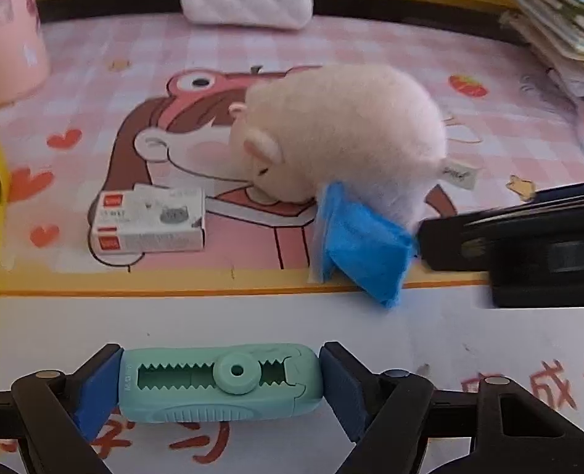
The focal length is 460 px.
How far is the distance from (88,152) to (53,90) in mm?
103

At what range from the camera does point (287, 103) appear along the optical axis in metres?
0.209

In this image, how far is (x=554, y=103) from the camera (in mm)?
381

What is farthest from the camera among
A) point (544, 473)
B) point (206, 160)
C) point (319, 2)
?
point (319, 2)

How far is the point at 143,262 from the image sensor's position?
8.32 inches

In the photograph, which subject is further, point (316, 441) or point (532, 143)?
point (532, 143)

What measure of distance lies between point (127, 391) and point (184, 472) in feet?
0.156

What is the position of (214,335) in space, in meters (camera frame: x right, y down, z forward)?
(-0.032, 0.041, 0.189)

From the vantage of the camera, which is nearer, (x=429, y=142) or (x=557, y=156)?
(x=429, y=142)

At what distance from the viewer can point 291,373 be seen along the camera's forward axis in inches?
5.22

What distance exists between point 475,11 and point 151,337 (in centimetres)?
52.1

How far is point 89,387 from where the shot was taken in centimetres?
10.0

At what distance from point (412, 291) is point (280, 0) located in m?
0.299

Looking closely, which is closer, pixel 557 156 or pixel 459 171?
pixel 459 171

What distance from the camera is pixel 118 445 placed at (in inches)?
5.93

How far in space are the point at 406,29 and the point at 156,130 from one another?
1.049 feet

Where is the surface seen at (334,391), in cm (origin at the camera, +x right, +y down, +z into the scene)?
(1.3, 4.3, 12.4)

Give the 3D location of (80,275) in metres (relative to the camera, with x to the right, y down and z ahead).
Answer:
(-0.100, 0.018, 0.202)

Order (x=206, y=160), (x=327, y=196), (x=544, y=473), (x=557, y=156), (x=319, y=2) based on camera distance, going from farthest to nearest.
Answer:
(x=319, y=2) → (x=557, y=156) → (x=206, y=160) → (x=327, y=196) → (x=544, y=473)

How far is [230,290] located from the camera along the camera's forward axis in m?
0.206

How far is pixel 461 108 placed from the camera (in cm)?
34.3

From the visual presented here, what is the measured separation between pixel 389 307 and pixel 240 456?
0.304 ft

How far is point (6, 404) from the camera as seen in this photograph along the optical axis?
7.9 cm
